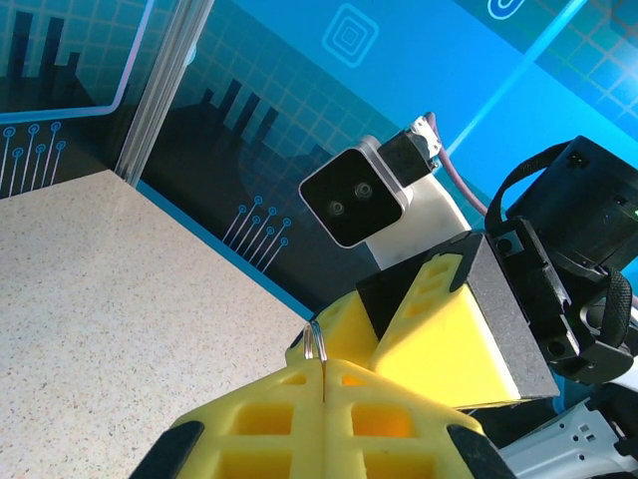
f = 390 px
Tell me the distance from the camera to the spot at x=611, y=159. In centimeters, please. I'd estimate 18.9 centimeters.
Work out how far the spot at x=151, y=351 is from the camera's viewpoint. In centimeters, please. Around 55.7 centimeters.
Less than 130 centimeters from the camera: is that where the spot at x=70, y=187 is? Yes.
Give the 3D distance separating the spot at x=341, y=422 and the spot at x=151, y=351. In centimeters, please. Best guess: 56.7 centimeters.
Find the distance between the spot at x=177, y=260 and the spot at x=70, y=187. In centimeters, please. Approximately 23.6 centimeters.
Depth order question: does the spot at x=177, y=260 come after the spot at x=341, y=422 going away from the camera? Yes.
From the camera's point of view, is the spot at x=321, y=246 more than 100 centimeters away? No.
Looking at this photo, what's the depth of the spot at x=313, y=116 (centimeters)? Maybe 69.1 centimeters.
